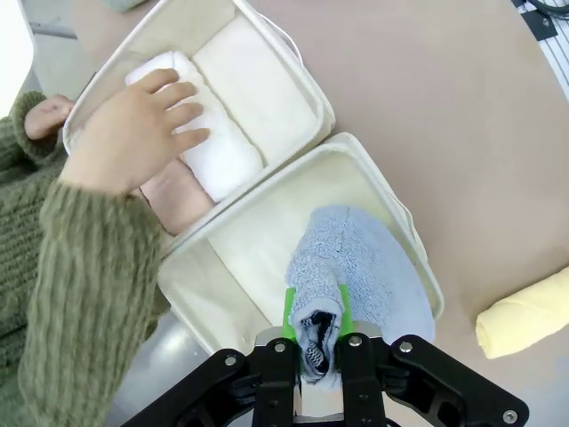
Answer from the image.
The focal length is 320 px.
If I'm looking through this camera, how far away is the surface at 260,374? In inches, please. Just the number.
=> 4
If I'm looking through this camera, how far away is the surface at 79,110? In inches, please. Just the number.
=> 13
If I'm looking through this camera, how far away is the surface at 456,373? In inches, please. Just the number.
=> 3
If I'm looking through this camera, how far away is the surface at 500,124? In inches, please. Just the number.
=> 14
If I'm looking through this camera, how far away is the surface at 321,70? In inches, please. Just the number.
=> 15
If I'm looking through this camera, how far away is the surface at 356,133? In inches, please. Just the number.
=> 16
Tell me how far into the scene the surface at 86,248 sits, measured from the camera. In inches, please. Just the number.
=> 9
